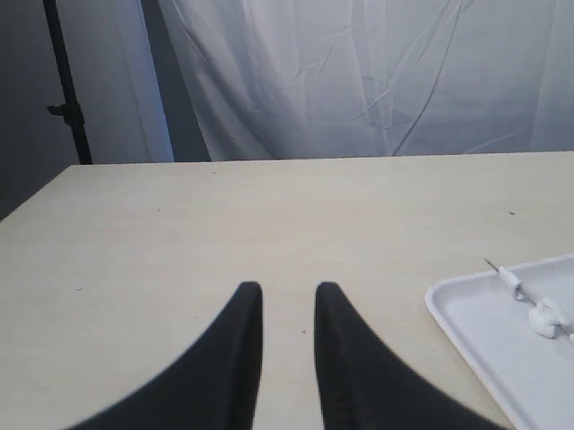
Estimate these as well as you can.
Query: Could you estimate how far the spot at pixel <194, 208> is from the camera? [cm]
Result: Roughly 56.7 centimetres
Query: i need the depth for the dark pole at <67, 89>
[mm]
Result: Roughly 735 millimetres
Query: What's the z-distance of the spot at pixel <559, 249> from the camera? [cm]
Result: Roughly 44.8 centimetres
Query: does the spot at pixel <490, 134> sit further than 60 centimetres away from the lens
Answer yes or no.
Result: Yes
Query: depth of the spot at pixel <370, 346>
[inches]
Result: Roughly 3.3 inches
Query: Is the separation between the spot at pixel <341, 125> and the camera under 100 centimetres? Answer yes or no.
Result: Yes
